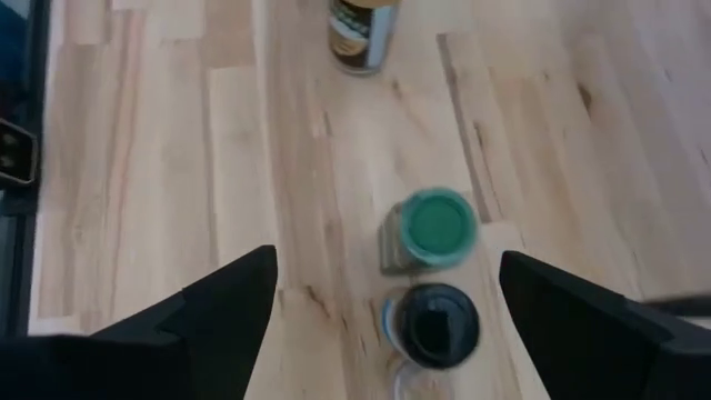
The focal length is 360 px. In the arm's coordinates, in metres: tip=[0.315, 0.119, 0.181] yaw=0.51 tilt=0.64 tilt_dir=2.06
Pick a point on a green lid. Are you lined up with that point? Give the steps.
Green lid: pixel (438, 223)
Where the gripper would land if lowered straight down: (365, 290)
Offset right in the image ≈ 0.036 m
Offset up in the image ≈ 0.031 m
Image right, in the arm's axes = (cos(yaw), sin(yaw)) = (cos(0.51), sin(0.51)) = (0.873, 0.488)
Image up, in the arm's axes = (-sin(yaw), cos(yaw)) = (-0.488, 0.873)
Move = offset right × image right + offset up × image up = 0.036 × (0.873, 0.488) + 0.031 × (-0.488, 0.873) = (0.016, 0.045) m
Goal = tip + move = (0.315, 0.119) + (0.016, 0.045) = (0.331, 0.164) m
Distance to move = √(0.016² + 0.045²) = 0.048 m
Lined up (within 0.02 m)? 0.048 ≥ 0.02, so no
